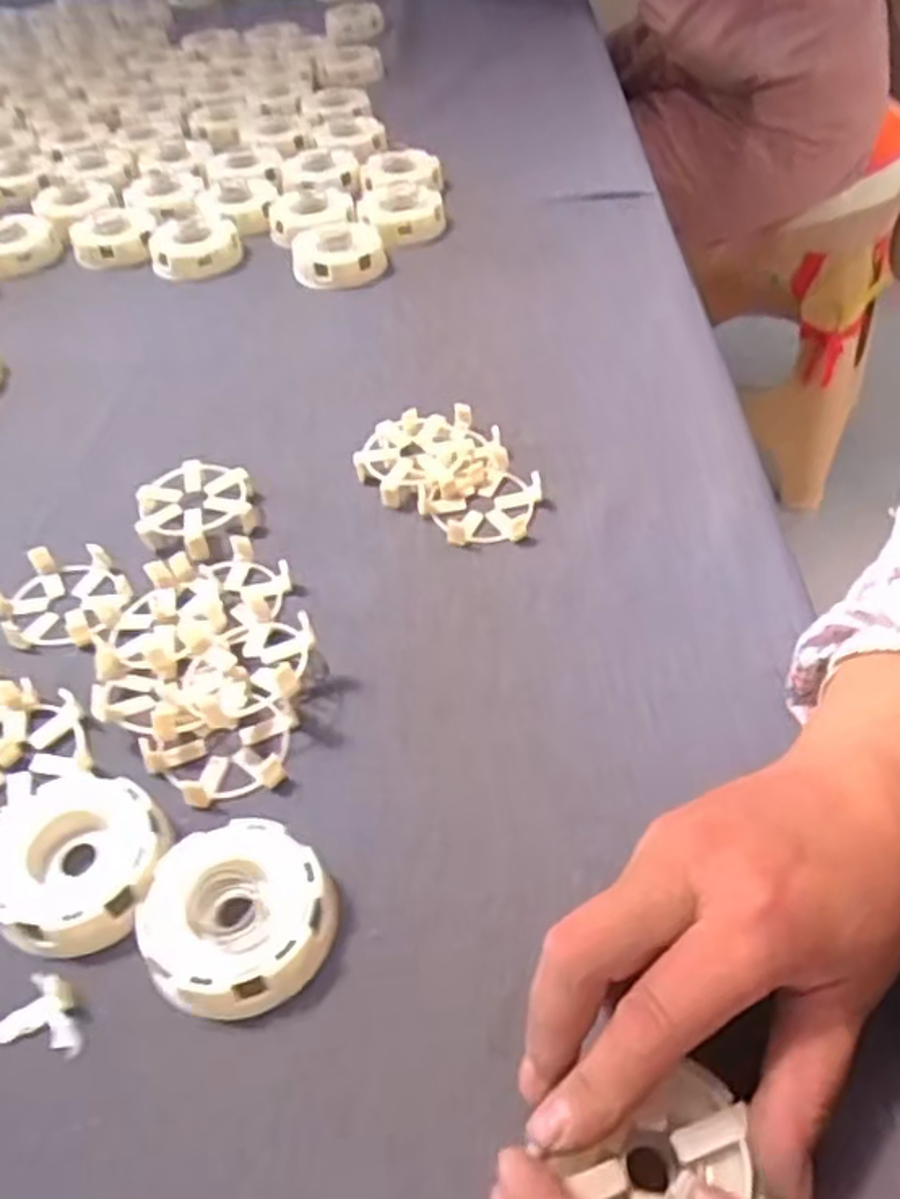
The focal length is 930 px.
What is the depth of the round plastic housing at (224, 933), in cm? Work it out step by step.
Endpoints: (134, 920), (339, 920)
True span ≈ 7.4 cm
Span in the image = 339 - 134 = 205 px
Distance from the camera = focal length · true span / span in the image = 930 · 7.4 / 205 = 33.6 cm
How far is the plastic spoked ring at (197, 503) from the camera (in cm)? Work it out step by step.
Endpoints: (136, 509), (260, 510)
True span ≈ 6.6 cm
Span in the image = √((260 - 136)² + (510 - 509)²) = 124 px
Distance from the camera = focal length · true span / span in the image = 930 · 6.6 / 124 = 49.5 cm
